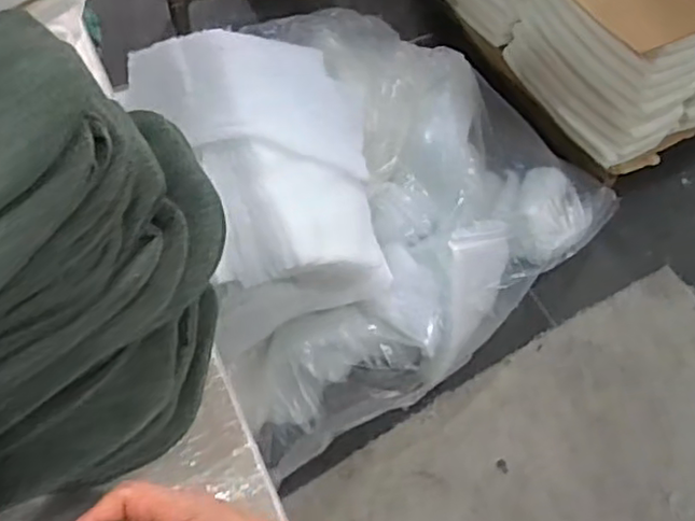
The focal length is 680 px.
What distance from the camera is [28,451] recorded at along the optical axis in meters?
0.592

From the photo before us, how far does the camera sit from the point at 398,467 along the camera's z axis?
137.1cm

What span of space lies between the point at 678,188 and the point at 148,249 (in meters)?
1.469

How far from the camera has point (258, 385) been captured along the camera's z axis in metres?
1.299

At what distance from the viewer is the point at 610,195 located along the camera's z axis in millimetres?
1618

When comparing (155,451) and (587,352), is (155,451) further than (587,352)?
No

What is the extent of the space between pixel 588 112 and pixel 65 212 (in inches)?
52.56

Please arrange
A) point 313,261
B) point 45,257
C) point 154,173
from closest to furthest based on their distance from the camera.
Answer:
point 45,257, point 154,173, point 313,261

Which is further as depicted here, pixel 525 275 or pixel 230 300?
pixel 525 275

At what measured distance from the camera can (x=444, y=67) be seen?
4.981ft

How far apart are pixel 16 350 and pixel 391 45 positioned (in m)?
1.147

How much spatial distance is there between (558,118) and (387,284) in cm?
68.2

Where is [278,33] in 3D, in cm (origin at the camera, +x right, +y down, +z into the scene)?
(-15.6, -52.5, 152.5)

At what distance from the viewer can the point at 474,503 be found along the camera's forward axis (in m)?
1.355

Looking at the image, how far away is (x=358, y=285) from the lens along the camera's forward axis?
124.6cm

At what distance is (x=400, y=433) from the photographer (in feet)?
4.562

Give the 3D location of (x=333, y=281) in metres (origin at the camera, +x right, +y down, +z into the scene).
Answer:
(-0.018, 0.030, 1.171)

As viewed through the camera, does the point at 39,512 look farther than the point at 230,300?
No

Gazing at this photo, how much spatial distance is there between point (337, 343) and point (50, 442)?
0.760 meters

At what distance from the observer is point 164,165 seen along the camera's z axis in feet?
2.077

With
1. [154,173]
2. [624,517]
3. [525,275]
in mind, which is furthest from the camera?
[525,275]

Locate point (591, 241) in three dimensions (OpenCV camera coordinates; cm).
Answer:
(57.8, -4.6, 155.1)

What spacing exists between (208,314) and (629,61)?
3.488 ft
